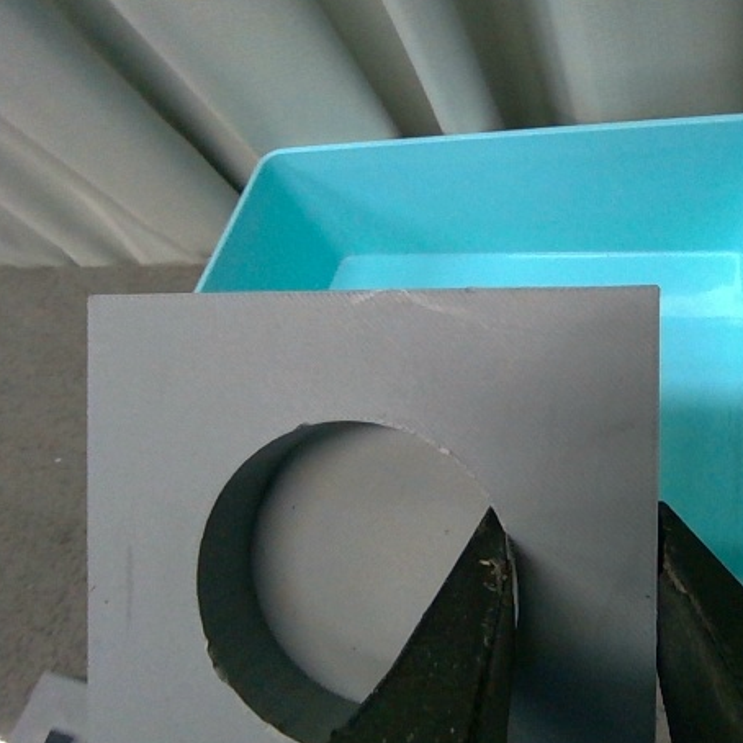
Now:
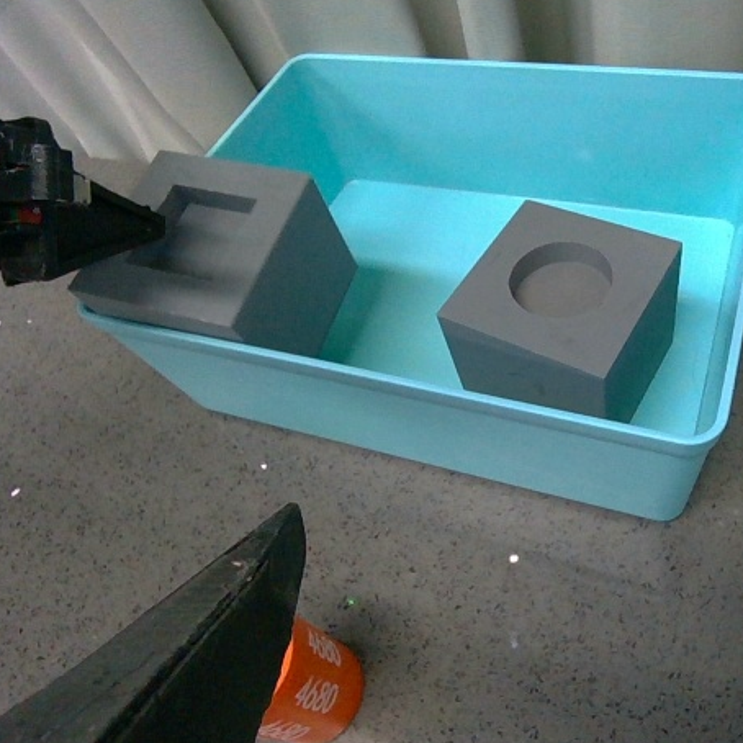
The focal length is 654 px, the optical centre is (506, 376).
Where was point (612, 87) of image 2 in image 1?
[599, 145]
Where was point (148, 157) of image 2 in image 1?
[138, 261]
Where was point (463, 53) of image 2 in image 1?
[433, 118]
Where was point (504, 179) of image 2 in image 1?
[506, 238]
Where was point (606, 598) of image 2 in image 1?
hidden
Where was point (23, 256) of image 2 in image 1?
moved
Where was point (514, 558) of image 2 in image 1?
hidden
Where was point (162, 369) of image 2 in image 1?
hidden
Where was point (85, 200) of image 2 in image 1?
moved
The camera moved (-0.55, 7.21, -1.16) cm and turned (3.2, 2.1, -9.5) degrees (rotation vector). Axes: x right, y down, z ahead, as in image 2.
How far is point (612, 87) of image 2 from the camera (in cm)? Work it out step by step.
Match in image 1: (599, 145)
Lens distortion: small
With the camera's turn undone = (599, 145) rotated by (-3.2, -2.1, 9.5) degrees = (606, 202)
Shift in y = 202 − 87 = 115 px
Pixels from centre = 202 − 376 = -174 px
Depth = (focal length × move down − pixels from centre × move ahead) / shift = (654 × 7.21 − (-174) × (-1.16)) / 115 = (4715.34 − 201.84) / 115 = 4513.5 / 115 = 39.2 cm
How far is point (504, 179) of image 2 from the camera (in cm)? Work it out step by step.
Match in image 1: (506, 238)
Lens distortion: small
With the camera's turn undone = (506, 238) rotated by (-3.2, -2.1, 9.5) degrees = (502, 275)
Shift in y = 275 − 179 = 96 px
Pixels from centre = 275 − 376 = -101 px
Depth = (focal length × move down − pixels from centre × move ahead) / shift = (654 × 7.21 − (-101) × (-1.16)) / 96 = (4715.34 − 117.16) / 96 = 4598.18 / 96 = 47.9 cm
